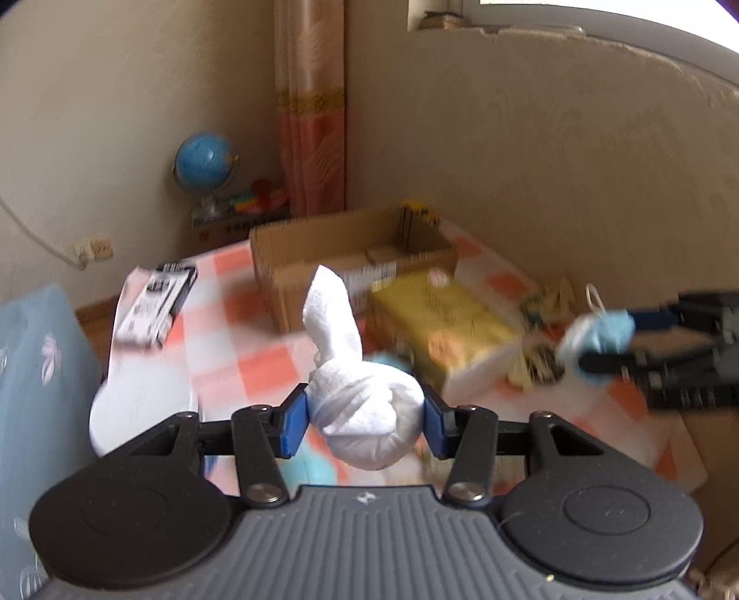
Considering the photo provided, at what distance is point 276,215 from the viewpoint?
107.2 cm

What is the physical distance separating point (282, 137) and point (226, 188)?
14.91 inches

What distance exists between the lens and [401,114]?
0.64 meters

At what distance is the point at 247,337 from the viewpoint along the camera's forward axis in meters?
0.37

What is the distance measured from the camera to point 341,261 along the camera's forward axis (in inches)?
18.89

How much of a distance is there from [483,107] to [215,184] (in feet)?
2.83

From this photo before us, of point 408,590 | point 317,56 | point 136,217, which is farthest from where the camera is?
point 136,217

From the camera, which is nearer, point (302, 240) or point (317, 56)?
point (302, 240)

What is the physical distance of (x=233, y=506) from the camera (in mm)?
55

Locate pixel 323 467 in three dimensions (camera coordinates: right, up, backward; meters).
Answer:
(-0.030, -0.109, -0.220)

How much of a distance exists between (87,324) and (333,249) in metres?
1.32

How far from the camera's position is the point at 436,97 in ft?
1.74

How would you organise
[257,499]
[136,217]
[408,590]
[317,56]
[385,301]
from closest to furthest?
[408,590] < [257,499] < [385,301] < [317,56] < [136,217]

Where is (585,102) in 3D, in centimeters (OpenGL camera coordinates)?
(26.6, 25.3, -29.7)

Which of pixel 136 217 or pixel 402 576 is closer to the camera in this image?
pixel 402 576

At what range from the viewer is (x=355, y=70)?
72.7cm

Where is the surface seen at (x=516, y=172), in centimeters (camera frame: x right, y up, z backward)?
(22.0, 20.1, -44.1)

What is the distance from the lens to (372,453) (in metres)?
0.12

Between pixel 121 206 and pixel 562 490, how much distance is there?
1.39 meters

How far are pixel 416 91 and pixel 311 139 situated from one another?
349 mm

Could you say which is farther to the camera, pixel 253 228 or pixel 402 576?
pixel 253 228

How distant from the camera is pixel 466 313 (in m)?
0.32

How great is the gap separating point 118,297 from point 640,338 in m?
1.60
